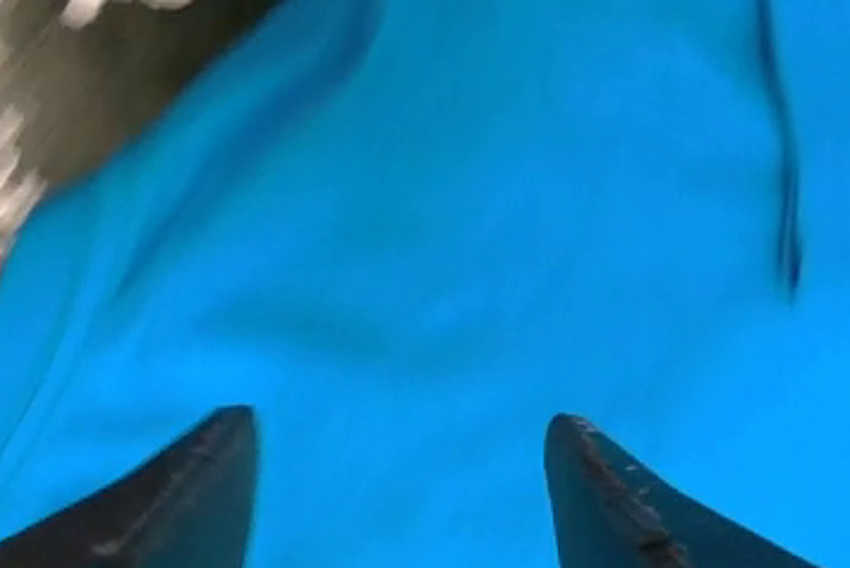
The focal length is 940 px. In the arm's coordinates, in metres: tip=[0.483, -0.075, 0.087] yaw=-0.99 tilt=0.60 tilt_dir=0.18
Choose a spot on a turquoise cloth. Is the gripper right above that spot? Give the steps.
Turquoise cloth: pixel (645, 133)
Going straight down, the gripper lands at: (325, 302)
Offset right in the picture ≈ 0.075 m
Offset up in the picture ≈ 0.038 m
Picture right, in the arm's axes = (cos(yaw), sin(yaw)) = (cos(-0.99), sin(-0.99)) = (0.549, -0.836)
Picture up, in the arm's axes = (-sin(yaw), cos(yaw)) = (0.836, 0.549)
Move = offset right · picture right + offset up · picture up = 0.075 · (0.549, -0.836) + 0.038 · (0.836, 0.549) = (0.073, -0.042) m
Target = tip + move = (0.483, -0.075) + (0.073, -0.042) = (0.556, -0.117) m
Length of the move = √(0.073² + (-0.042)²) = 0.084 m
Lined up (within 0.02 m)? 0.084 ≥ 0.02, so no
